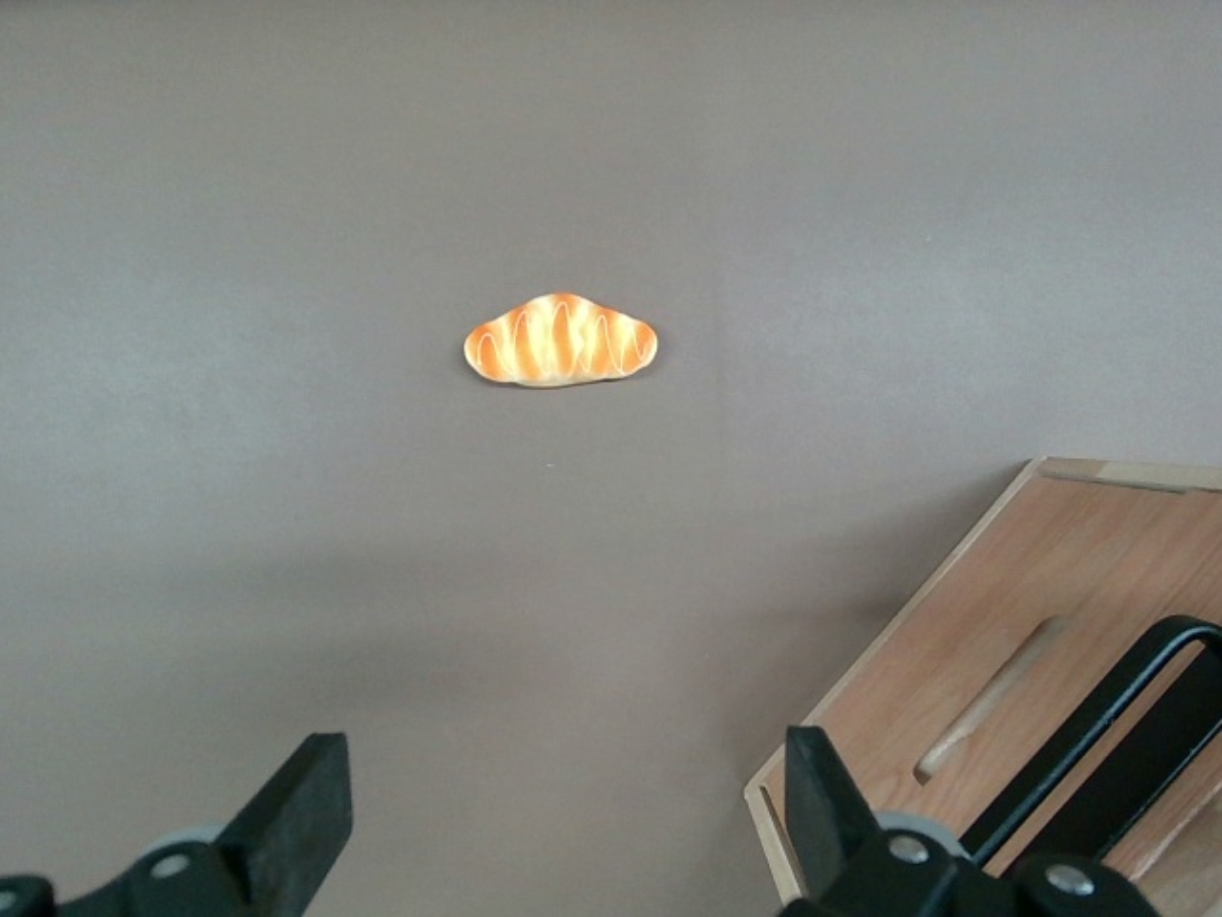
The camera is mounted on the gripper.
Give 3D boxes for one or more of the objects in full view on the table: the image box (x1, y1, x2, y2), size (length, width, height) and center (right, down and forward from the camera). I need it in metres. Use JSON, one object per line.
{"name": "orange toy bread", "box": [464, 292, 657, 388], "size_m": [0.131, 0.061, 0.033], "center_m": [-0.035, -0.082, 0.523]}

